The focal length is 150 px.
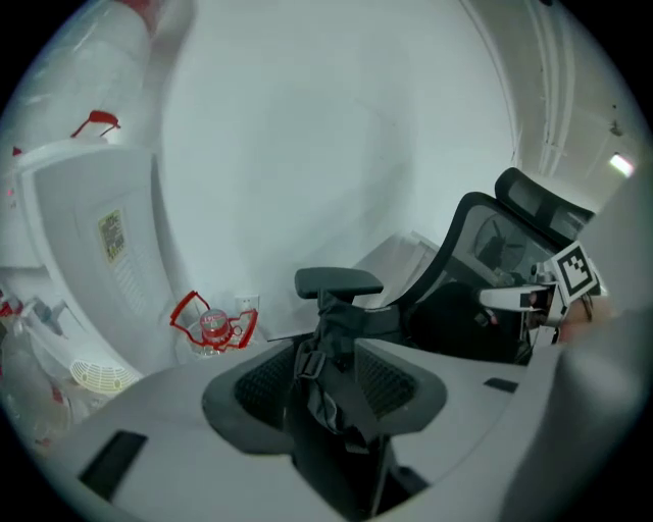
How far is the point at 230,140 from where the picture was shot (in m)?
0.26

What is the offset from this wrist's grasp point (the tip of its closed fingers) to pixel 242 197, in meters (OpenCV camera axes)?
(-0.218, -0.217, 0.234)

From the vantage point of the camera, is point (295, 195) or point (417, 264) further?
point (417, 264)

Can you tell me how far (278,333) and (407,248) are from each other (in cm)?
83.0

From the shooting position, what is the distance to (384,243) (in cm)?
68.0

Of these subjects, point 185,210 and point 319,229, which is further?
point 319,229

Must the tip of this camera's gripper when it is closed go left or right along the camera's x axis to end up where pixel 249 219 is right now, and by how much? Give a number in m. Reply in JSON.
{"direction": "left", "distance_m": 0.214}

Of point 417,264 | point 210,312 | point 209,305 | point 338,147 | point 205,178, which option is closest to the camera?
point 205,178

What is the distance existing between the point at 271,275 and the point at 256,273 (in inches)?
2.13

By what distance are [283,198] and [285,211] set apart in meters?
0.04

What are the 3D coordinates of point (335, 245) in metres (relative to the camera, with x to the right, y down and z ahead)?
(0.035, -0.063, 0.564)

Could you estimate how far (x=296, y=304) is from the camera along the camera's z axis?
0.66 meters

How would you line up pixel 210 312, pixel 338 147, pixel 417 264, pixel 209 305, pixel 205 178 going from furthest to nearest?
pixel 417 264 → pixel 209 305 → pixel 338 147 → pixel 210 312 → pixel 205 178

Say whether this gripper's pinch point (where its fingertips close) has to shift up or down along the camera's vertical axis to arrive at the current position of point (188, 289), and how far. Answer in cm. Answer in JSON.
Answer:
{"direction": "down", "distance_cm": 3.4}

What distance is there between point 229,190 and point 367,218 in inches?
18.09

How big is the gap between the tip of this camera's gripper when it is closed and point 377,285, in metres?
0.31

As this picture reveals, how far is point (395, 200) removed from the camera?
0.56 m

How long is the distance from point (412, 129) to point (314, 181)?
1.378 ft

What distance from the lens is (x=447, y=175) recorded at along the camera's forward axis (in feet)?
2.00

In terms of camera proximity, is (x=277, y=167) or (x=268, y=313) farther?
(x=268, y=313)

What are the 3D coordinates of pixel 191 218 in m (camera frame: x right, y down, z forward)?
(-0.339, -0.110, 0.309)

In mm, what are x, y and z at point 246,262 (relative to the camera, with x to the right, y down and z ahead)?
(-247, 1, 449)

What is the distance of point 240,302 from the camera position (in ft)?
1.72

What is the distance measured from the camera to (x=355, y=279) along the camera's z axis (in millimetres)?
387

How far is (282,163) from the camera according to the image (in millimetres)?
339

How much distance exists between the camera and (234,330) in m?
0.35

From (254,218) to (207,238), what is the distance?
141 millimetres
